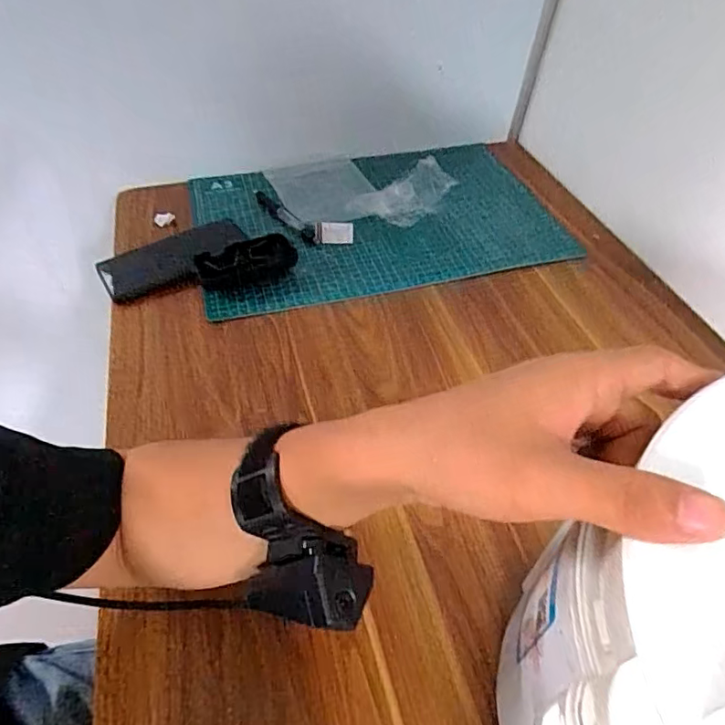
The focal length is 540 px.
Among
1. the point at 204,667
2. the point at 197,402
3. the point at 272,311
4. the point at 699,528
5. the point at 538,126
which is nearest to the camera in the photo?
the point at 699,528

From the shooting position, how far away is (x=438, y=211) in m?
0.669

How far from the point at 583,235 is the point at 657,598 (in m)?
0.561

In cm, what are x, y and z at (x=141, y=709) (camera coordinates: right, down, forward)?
(-13.3, 20.9, 32.4)

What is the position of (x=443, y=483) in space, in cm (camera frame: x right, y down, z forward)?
(2.9, 4.4, 19.5)

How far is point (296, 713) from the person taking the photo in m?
0.326

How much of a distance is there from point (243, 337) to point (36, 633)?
0.328m

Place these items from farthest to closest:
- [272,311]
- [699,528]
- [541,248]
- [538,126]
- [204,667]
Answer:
1. [538,126]
2. [541,248]
3. [272,311]
4. [204,667]
5. [699,528]

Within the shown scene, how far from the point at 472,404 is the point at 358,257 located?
0.441 meters

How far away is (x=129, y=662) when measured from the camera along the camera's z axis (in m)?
0.339

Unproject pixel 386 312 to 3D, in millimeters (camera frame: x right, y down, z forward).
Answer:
(26, -53, 574)

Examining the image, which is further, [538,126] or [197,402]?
[538,126]

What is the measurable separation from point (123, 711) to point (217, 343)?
30.4 centimetres

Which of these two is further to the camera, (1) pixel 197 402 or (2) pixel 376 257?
(2) pixel 376 257

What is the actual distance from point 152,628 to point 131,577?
0.161ft

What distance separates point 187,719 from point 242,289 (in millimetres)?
392

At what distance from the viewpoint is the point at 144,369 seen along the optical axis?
506mm

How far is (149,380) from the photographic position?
0.500m

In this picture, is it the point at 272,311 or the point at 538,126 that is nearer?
the point at 272,311

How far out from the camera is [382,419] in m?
0.228

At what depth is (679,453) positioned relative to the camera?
0.616 feet

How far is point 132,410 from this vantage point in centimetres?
49.4

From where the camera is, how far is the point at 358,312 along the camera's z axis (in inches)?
22.29
